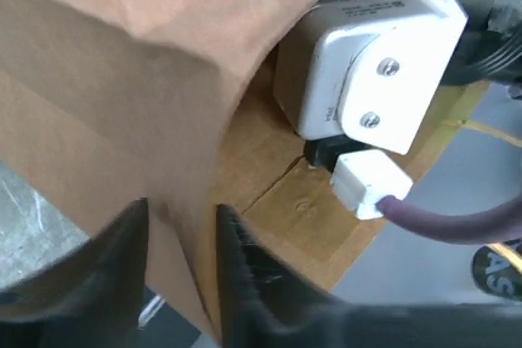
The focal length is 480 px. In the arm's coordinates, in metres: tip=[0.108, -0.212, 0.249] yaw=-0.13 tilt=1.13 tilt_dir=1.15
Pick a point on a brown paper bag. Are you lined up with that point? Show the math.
Brown paper bag: at (89, 10)
Spot straight below the gripper: (23, 223)
Error right in the image ≈ -0.042 m (measured in the arm's xy plane; from this camera angle, the point appears right of the landing spot)
Error up in the image ≈ 0.044 m
Image right, in the arm's axes = (cos(yaw), sin(yaw)) = (cos(-0.13), sin(-0.13)) = (0.992, -0.130)
Image up, in the arm's axes = (-sin(yaw), cos(yaw)) = (0.130, 0.992)
Move = error right · image right + error up · image up = -0.042 · (0.992, -0.130) + 0.044 · (0.130, 0.992) = (-0.036, 0.049) m
New position = tip + move = (0.108, -0.212) + (-0.036, 0.049) = (0.072, -0.163) m
Distance to move = √((-0.036)² + 0.049²) = 0.061 m
Lined up (within 0.02 m)? 0.061 ≥ 0.02, so no
